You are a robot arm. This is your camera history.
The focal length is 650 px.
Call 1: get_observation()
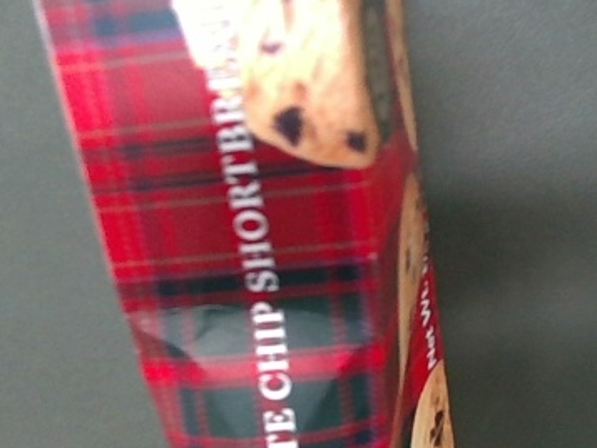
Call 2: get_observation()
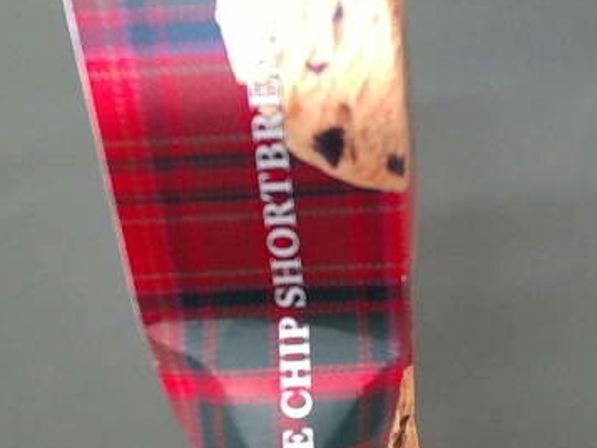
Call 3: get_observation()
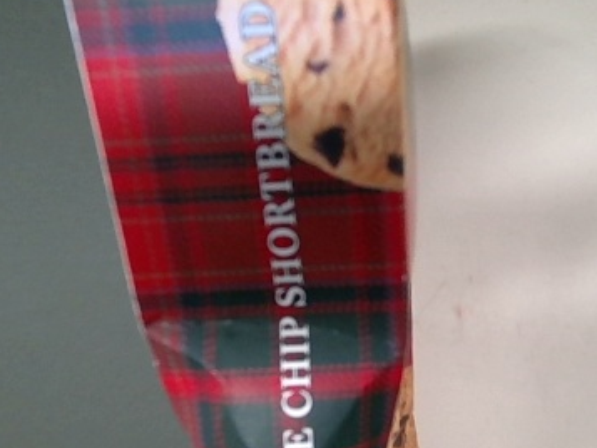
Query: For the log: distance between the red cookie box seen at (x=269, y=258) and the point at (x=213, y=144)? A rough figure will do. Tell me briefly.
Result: 17 mm or so.
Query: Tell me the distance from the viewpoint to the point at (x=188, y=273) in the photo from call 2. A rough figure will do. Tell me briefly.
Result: Maybe 93 mm.
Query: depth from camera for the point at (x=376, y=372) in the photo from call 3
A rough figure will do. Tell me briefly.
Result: 91 mm from the camera.
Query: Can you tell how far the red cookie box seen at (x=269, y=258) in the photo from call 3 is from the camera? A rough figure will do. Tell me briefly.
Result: 91 mm or so.
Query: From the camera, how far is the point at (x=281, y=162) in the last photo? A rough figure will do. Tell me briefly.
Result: 89 mm.
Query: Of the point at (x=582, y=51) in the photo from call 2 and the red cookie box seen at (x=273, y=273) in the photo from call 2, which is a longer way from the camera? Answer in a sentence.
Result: That would be the point at (x=582, y=51) in the photo from call 2.
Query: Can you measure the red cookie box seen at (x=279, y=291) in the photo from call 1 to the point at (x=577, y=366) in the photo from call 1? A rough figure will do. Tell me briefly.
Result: About 124 mm.
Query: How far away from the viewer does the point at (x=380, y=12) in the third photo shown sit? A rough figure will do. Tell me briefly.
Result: Around 83 mm.
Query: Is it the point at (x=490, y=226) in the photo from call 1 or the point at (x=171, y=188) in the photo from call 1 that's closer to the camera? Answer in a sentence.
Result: The point at (x=171, y=188) in the photo from call 1 sits closer.
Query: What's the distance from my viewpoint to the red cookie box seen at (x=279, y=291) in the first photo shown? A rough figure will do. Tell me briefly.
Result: Depth: 92 mm.
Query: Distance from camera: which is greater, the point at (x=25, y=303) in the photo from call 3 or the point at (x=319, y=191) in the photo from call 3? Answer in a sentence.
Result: I think the point at (x=25, y=303) in the photo from call 3.
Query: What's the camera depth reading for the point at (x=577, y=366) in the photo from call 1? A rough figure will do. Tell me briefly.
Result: Somewhere near 178 mm.
